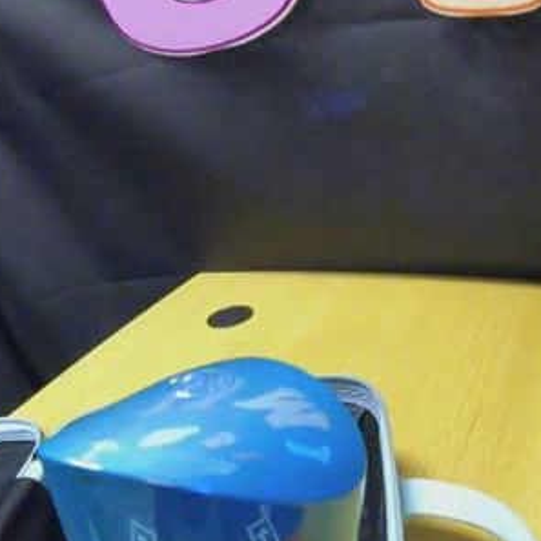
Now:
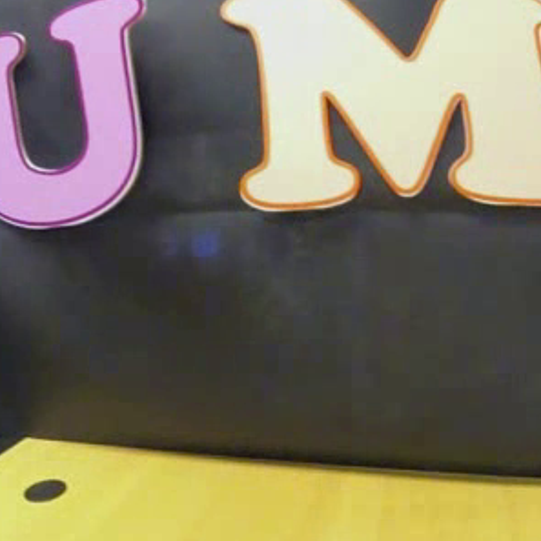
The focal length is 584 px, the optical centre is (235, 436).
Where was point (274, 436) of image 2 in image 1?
[483, 254]
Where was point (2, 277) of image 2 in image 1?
[162, 109]
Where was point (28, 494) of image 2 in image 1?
[211, 321]
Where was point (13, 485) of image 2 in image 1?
[194, 314]
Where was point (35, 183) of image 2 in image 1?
[188, 12]
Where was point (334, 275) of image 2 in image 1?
[532, 81]
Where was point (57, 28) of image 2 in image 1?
out of view
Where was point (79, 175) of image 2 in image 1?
out of view
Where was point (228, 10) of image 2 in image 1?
out of view
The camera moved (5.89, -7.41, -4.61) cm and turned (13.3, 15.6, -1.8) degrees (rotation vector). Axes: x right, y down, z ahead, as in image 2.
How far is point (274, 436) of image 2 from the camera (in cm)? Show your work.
In image 1: (483, 254)
Lens distortion: too large to triangulate
Depth by eye ≈ 68.9 cm
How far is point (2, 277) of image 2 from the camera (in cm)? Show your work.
In image 1: (162, 109)
Lens distortion: too large to triangulate
Depth by eye ≈ 69.2 cm
